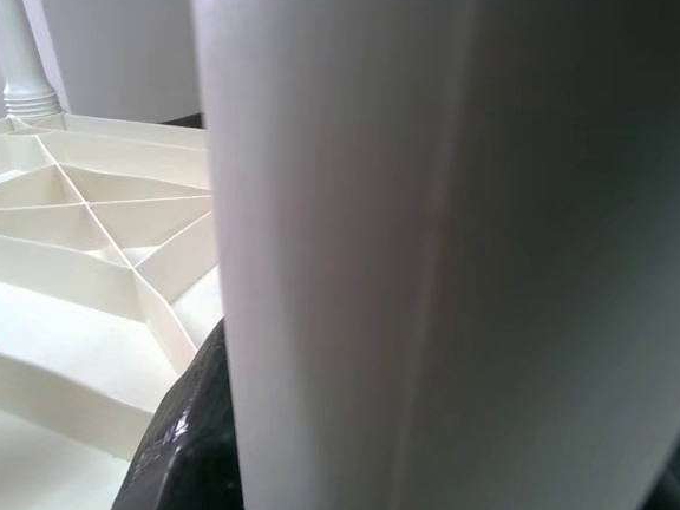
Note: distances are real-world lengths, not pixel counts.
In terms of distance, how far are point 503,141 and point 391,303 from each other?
0.020 metres

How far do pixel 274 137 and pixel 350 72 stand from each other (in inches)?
0.42

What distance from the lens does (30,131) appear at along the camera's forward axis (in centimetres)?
42.7

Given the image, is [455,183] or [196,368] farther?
[196,368]

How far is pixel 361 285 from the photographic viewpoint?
52 mm

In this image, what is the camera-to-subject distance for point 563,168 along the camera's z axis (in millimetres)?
45

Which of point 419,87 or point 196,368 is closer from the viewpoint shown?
point 419,87

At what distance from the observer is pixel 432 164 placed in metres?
0.046

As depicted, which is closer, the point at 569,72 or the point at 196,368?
the point at 569,72

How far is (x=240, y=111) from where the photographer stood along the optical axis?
5.3cm

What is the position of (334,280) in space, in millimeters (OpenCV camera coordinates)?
(-1, 3, 53)

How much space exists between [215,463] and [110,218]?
24.6 cm

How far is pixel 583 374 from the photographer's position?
0.185 ft

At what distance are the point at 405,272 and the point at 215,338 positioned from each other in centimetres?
3.3

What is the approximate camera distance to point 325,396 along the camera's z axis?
0.058 m

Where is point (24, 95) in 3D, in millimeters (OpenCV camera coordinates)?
(-304, -154, 455)

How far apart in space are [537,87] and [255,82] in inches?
1.10

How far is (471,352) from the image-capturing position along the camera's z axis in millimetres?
53

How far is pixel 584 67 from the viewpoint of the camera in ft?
0.140

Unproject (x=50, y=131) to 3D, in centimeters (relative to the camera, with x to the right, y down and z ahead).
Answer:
(-25.8, -11.0, 42.1)
